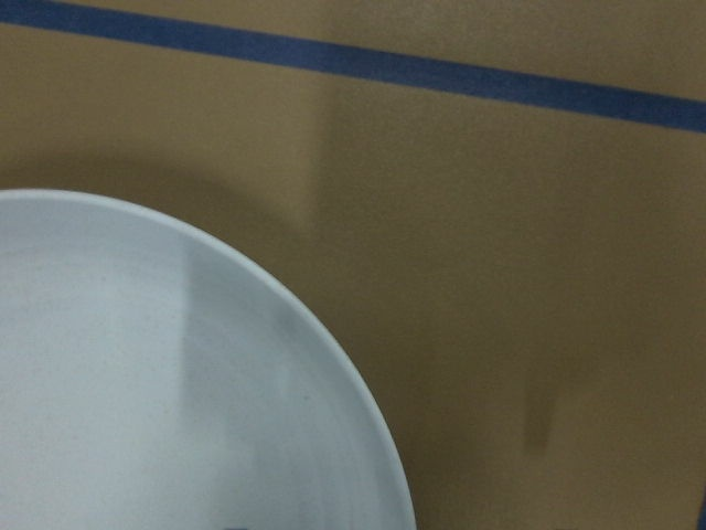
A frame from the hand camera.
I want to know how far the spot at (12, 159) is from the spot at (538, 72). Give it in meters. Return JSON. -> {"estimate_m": 0.185}
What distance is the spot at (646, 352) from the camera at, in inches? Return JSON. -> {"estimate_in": 6.8}
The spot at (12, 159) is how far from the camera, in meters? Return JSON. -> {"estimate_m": 0.180}
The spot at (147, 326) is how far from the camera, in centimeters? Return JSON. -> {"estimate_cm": 17.1}
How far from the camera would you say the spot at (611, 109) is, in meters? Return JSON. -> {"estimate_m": 0.169}
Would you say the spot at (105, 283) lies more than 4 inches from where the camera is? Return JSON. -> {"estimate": true}
